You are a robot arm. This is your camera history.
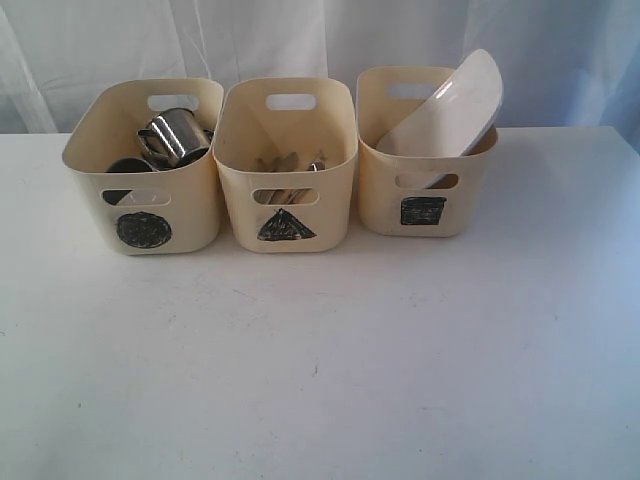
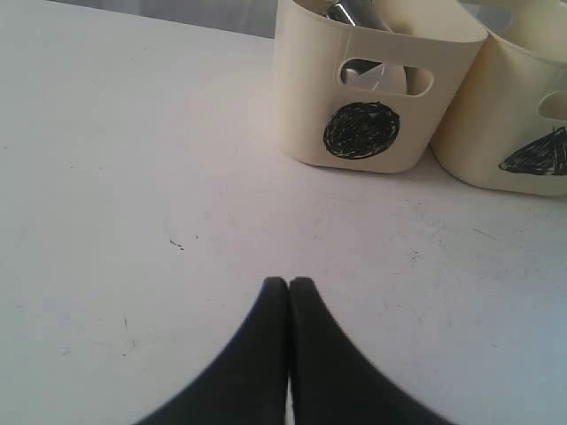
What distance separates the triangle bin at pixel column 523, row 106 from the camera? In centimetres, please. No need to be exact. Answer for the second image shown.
38 cm

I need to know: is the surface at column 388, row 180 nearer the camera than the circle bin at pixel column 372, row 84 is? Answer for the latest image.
no

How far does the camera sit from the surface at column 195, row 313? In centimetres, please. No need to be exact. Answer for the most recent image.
27 cm

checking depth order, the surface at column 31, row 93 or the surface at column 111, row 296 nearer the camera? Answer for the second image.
the surface at column 111, row 296

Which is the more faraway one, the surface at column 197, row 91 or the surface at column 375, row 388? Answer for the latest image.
the surface at column 197, row 91

